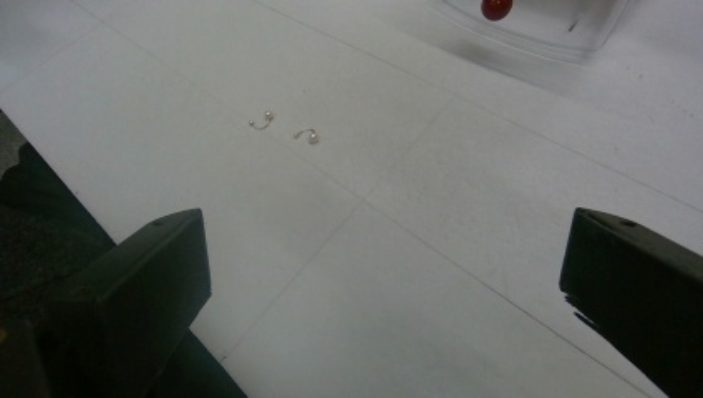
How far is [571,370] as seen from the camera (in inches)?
5.98

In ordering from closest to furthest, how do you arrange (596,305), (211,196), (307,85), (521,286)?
(596,305)
(521,286)
(211,196)
(307,85)

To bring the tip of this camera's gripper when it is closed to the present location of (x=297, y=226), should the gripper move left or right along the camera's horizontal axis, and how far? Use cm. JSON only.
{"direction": "left", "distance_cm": 3.8}

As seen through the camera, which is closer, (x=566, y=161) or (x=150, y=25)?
(x=566, y=161)

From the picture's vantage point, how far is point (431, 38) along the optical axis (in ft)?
0.83

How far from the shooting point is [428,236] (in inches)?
7.38

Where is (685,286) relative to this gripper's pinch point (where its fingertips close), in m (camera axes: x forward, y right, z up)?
(-0.051, 0.049, -0.009)

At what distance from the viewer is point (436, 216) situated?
7.54 inches

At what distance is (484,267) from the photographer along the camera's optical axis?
176mm

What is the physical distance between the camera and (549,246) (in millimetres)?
176

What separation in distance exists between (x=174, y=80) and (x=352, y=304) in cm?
21.6

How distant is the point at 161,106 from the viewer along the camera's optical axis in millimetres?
260

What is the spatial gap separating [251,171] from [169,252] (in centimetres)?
15.4

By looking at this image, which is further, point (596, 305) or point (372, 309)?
point (372, 309)

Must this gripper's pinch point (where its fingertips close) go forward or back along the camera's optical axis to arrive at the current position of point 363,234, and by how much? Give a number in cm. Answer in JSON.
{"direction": "forward", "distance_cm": 8.1}

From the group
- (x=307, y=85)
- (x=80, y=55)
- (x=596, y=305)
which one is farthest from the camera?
(x=80, y=55)

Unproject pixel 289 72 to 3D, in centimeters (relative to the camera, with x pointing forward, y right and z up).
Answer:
(25.7, -4.4, 9.0)

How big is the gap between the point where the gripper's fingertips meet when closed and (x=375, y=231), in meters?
0.08

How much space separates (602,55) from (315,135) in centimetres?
18.7

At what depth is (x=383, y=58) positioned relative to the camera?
25.0 cm

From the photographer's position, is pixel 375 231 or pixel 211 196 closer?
pixel 375 231

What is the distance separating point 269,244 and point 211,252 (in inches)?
1.33

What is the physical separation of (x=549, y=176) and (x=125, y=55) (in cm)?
32.7

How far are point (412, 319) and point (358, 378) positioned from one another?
3.6cm

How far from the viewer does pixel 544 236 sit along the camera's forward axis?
179 mm

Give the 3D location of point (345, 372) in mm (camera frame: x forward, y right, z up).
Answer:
(165, -2, -80)

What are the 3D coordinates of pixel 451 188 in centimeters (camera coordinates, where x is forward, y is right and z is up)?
(19.8, 5.5, 0.6)
